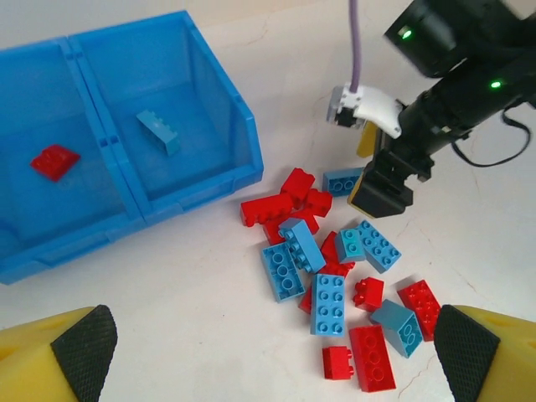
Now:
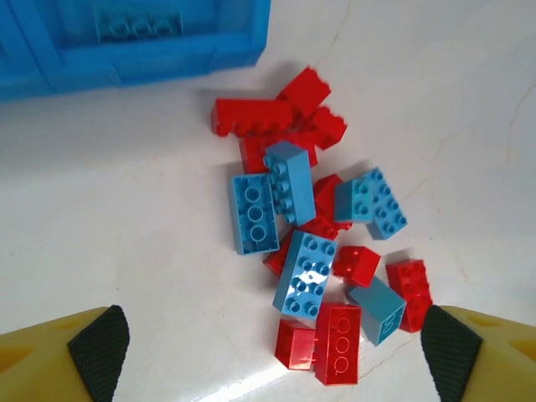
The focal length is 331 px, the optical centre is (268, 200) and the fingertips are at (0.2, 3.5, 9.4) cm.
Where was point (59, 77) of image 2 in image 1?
[150, 216]
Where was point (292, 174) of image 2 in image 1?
[298, 236]
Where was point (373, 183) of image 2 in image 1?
[365, 231]
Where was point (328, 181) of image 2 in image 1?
[329, 236]
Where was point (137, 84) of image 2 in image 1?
[192, 209]
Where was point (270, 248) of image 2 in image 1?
[298, 292]
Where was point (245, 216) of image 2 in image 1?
[276, 274]
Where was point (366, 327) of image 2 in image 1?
[393, 343]
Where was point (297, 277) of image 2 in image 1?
[320, 306]
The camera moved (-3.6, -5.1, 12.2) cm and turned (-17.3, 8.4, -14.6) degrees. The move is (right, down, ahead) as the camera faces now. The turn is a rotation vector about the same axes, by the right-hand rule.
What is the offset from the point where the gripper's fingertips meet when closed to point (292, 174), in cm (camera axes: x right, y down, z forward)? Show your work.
Match in image 1: (298, 236)
Lens distortion: small
Without the rotation = (298, 236) rotated by (17.3, -8.4, 14.6) degrees = (252, 136)
Shift in x = 252 − 292 = -40 px
Pixels from centre = 252 − 268 = -16 px
Depth = (focal length × move right − pixels from centre × move ahead) / shift = (331 × (-3.6) − (-16) × 12.2) / (-40) = (-1191.6 − (-195.2)) / (-40) = -996.4 / (-40) = 24.9 cm
Right of the camera = (x − centre x) × depth / focal length = (292 − 268) × 24.9 / 331 = 1.8 cm
Down from the camera = (y − centre y) × depth / focal length = (174 − 200) × 24.9 / 331 = -2.0 cm
From the fingertips = (right, down, depth) − fingertips = (1.8, -2.0, 24.9) − (0.2, 3.5, 9.4) = (1.6, -5.5, 15.5) cm
If I closed now, would that point be between the fingertips? no
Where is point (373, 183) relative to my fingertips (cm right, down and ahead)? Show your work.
Match in image 1: (365, 231)
Lens distortion: small
Without the rotation = (365, 231) rotated by (17.3, -8.4, 14.6) degrees = (317, 149)
Shift in x = 317 − 373 = -56 px
Pixels from centre = 317 − 268 = 49 px
Depth = (focal length × move right − pixels from centre × move ahead) / shift = (331 × (-3.6) − 49 × 12.2) / (-56) = (-1191.6 − 597.8) / (-56) = -1789.4 / (-56) = 32.0 cm
Right of the camera ≈ 10.3 cm
Down from the camera ≈ -1.6 cm
From the fingertips = (right, down, depth) − fingertips = (10.3, -1.6, 32.0) − (0.2, 3.5, 9.4) = (10.1, -5.1, 22.6) cm
If I closed now, would that point be between the fingertips? no
